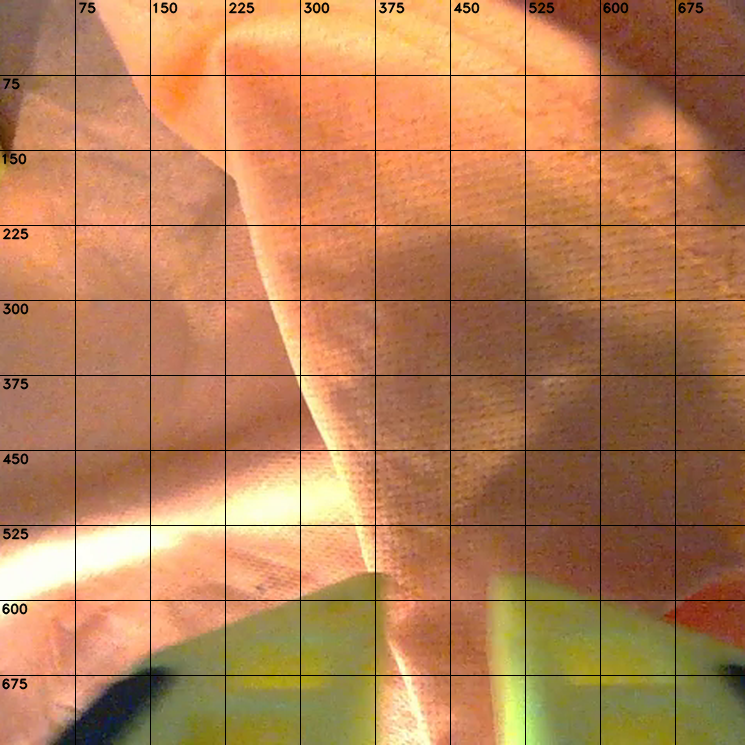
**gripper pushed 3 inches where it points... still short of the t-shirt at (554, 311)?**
nope

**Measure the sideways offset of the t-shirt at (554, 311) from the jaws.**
0.8 inches right

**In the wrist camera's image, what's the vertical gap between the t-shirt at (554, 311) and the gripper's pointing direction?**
1.4 inches up

